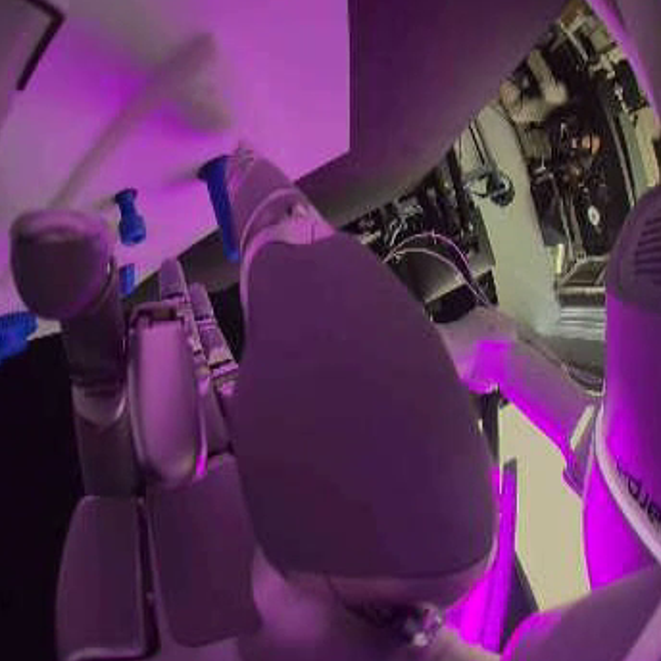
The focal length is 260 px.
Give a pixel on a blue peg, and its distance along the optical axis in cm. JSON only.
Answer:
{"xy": [218, 204], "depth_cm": 11.4}

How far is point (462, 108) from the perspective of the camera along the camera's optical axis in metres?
0.219

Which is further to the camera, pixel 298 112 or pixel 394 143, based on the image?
pixel 394 143

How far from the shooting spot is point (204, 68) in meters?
0.063

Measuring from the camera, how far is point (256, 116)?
10.4 cm

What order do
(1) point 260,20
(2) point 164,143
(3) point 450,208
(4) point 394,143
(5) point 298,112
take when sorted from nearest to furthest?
(1) point 260,20
(2) point 164,143
(5) point 298,112
(4) point 394,143
(3) point 450,208

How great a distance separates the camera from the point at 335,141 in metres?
0.178

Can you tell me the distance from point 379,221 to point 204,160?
1524 millimetres

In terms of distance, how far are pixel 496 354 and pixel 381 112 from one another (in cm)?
41.1

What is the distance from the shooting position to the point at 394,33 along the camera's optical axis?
9.6 centimetres

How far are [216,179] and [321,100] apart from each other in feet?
0.224

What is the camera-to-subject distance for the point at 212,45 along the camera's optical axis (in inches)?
2.24

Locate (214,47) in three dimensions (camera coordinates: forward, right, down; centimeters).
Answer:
(5.8, -3.4, -7.4)

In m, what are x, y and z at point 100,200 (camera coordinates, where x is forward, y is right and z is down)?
(0.082, -0.104, -0.047)

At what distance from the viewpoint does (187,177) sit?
0.370ft

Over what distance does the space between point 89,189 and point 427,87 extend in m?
0.225

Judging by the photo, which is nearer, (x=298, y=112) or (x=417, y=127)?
(x=298, y=112)

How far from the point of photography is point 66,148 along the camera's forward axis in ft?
0.165
